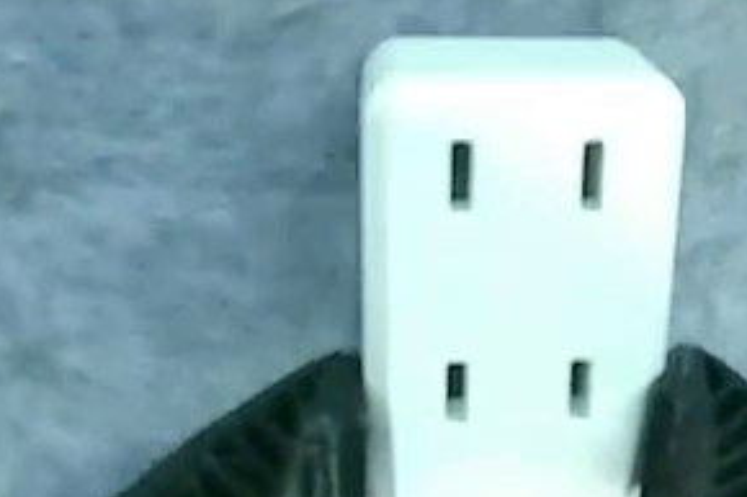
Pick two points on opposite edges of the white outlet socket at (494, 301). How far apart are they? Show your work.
Real span ≈ 2.9 cm
Endpoints: (361, 301), (671, 301)
Apparent span = 671 - 361 = 310 px
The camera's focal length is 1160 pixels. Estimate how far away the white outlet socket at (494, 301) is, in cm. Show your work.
Depth = focal length * real span / apparent span = 1160 * 2.9 / 310 = 10.9 cm
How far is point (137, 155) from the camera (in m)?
0.12
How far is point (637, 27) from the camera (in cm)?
12.3
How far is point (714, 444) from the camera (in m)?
0.11
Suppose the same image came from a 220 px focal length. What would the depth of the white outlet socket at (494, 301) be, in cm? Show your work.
Depth = focal length * real span / apparent span = 220 * 2.9 / 310 = 2.1 cm
